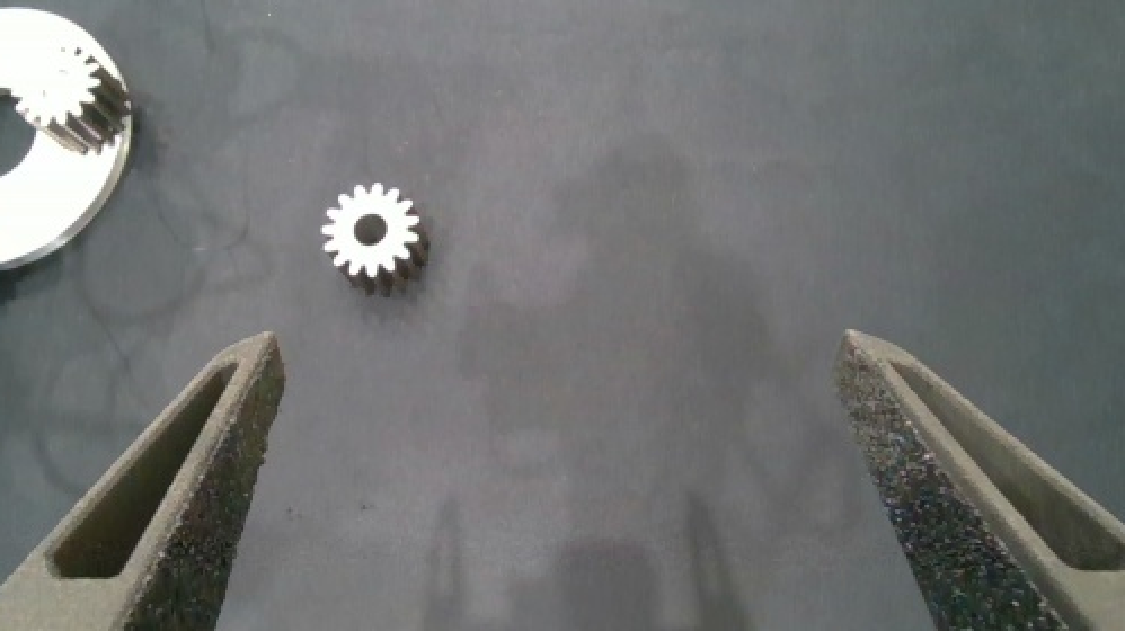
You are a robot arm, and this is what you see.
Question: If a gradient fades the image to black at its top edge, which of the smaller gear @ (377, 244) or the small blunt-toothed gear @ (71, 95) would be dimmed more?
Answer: the small blunt-toothed gear

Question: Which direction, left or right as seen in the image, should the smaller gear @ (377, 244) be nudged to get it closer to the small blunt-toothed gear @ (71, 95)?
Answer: left

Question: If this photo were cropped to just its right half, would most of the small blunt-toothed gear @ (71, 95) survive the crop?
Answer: no

